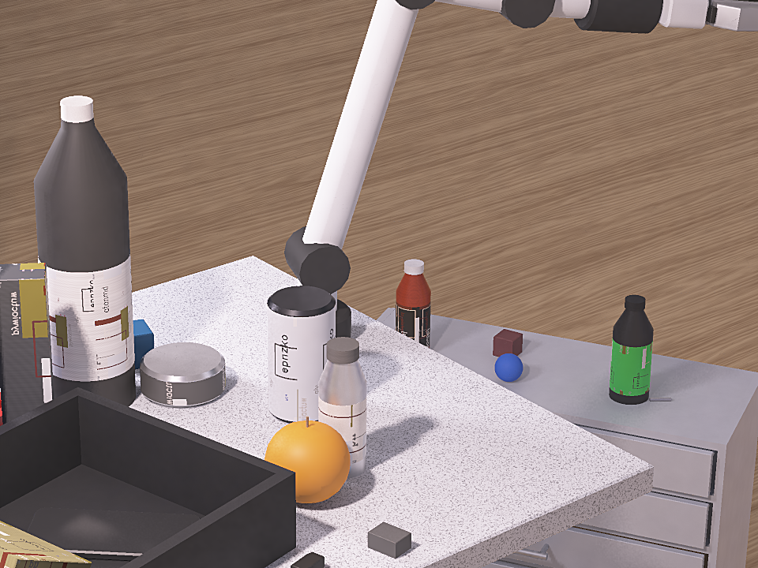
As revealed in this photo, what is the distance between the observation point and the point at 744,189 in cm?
510.8

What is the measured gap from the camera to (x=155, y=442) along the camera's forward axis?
74.44 inches

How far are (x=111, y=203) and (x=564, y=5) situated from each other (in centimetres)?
51.4

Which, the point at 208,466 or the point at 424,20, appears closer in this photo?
the point at 208,466

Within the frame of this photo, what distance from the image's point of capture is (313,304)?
6.597 feet

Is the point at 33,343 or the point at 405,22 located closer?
the point at 33,343

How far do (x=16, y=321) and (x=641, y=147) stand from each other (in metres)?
3.621

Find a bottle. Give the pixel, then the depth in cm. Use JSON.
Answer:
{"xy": [345, 398], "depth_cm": 191.8}

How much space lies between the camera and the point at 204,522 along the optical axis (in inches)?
68.15

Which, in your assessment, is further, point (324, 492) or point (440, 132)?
point (440, 132)

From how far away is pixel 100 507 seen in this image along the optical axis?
1.893m

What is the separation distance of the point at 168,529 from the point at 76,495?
0.117 meters

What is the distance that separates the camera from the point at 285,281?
235.9cm

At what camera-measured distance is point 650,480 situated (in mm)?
1987

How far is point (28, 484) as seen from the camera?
1912 mm

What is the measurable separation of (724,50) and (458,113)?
976 millimetres

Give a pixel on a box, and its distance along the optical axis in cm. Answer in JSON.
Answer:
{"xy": [24, 339], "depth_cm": 191.9}

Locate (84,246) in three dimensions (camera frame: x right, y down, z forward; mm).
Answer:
(-277, -35, 1982)

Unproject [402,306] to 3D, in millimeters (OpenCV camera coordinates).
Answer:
(35, 34, 3206)
